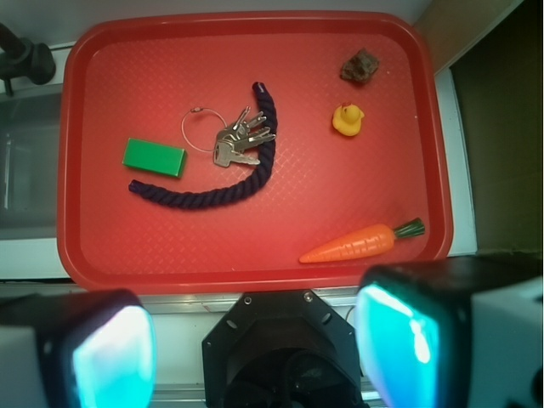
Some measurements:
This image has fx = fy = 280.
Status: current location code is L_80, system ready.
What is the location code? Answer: L_80
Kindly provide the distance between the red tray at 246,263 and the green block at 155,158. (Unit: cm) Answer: roughly 14.5 cm
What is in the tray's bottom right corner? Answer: An orange carrot
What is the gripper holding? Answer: The gripper isn't holding anything.
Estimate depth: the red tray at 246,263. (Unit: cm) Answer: The camera is 29.3 cm from the red tray at 246,263.
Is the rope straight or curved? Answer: The rope is curved.
